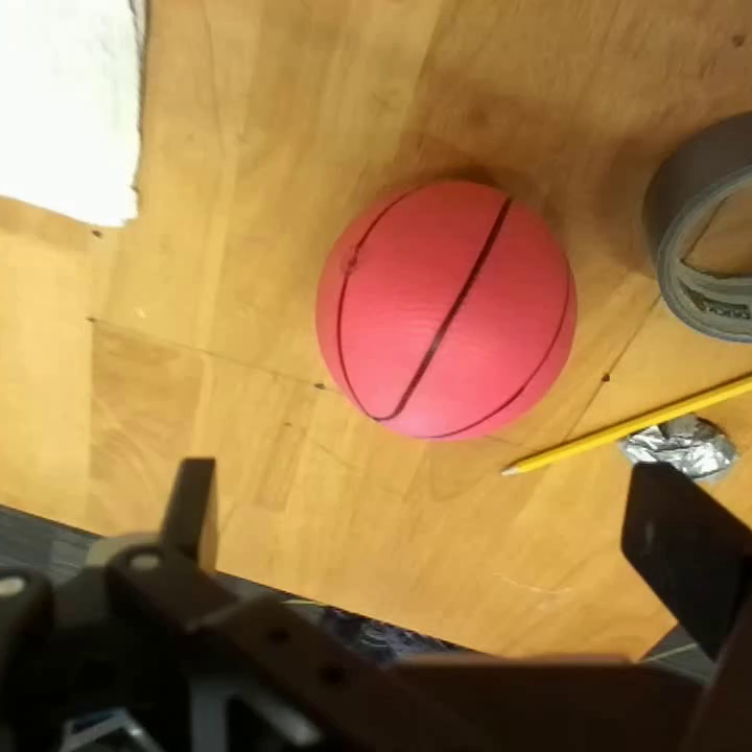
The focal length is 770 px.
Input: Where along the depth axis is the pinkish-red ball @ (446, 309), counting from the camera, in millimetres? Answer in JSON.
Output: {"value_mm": 317}
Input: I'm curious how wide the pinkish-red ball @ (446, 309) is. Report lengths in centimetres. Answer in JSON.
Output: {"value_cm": 11.5}
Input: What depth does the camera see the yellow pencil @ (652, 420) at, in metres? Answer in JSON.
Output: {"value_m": 0.434}
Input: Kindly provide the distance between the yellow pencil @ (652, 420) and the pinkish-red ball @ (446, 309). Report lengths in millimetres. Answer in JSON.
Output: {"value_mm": 191}
